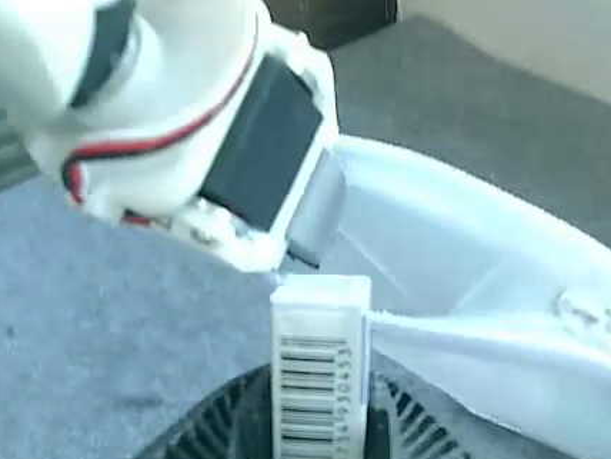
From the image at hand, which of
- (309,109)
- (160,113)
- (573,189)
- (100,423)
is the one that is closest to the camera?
(160,113)

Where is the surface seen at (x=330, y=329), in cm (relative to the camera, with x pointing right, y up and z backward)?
(0.4, -1.7, -11.1)

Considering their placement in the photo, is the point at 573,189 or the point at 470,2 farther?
the point at 470,2

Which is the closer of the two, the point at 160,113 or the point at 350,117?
the point at 160,113

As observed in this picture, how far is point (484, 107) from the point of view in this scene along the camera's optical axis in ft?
1.90

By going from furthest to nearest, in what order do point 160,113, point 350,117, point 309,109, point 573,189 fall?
point 350,117
point 573,189
point 309,109
point 160,113

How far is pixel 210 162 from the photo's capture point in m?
0.14

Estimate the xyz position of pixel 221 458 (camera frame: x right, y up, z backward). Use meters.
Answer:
(-0.013, -0.036, -0.102)

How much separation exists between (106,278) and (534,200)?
0.32m

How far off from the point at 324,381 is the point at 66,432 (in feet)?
0.99

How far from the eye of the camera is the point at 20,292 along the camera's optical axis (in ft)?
1.56

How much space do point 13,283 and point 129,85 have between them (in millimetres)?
388

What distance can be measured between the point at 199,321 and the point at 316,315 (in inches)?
12.64

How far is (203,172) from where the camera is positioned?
14.4cm

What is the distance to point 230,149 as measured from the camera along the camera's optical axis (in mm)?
145

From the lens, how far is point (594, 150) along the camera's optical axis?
19.62 inches

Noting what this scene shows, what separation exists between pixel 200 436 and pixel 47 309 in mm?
384

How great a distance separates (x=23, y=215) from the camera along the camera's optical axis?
55.5cm

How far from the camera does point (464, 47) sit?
676mm

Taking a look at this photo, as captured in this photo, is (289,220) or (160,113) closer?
(160,113)

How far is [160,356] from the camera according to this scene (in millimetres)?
402

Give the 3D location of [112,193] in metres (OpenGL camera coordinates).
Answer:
(-0.043, 0.008, -0.147)
